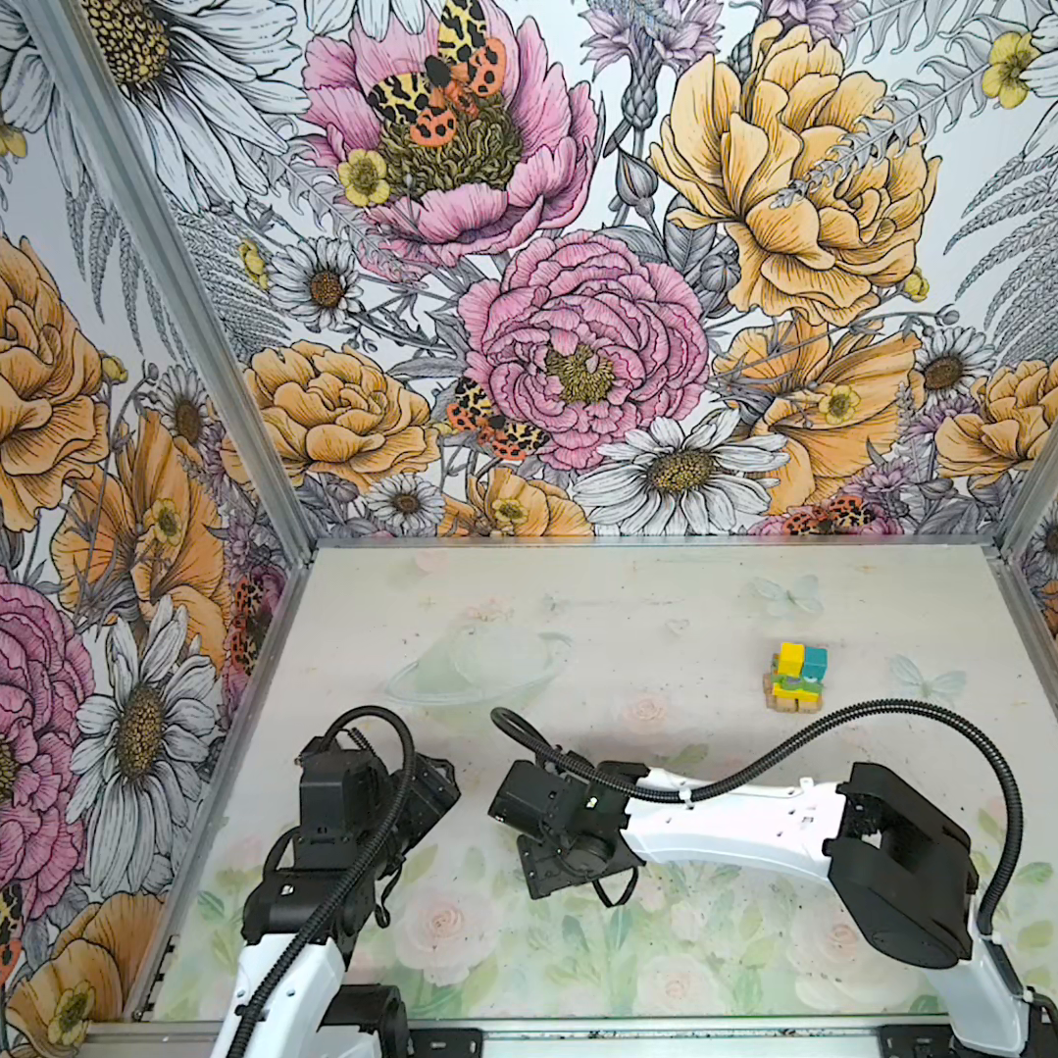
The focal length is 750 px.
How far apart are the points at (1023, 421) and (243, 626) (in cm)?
119.4
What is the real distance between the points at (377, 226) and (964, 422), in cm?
84.6
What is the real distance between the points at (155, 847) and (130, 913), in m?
0.074
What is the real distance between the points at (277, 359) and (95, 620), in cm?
42.8
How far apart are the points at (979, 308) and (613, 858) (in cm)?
83.6
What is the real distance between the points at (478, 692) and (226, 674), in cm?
35.9
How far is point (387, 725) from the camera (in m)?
0.683
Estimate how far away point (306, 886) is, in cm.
57.4
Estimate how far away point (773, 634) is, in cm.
112.3
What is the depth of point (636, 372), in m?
1.037
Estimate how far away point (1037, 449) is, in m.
1.145
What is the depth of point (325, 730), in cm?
72.1
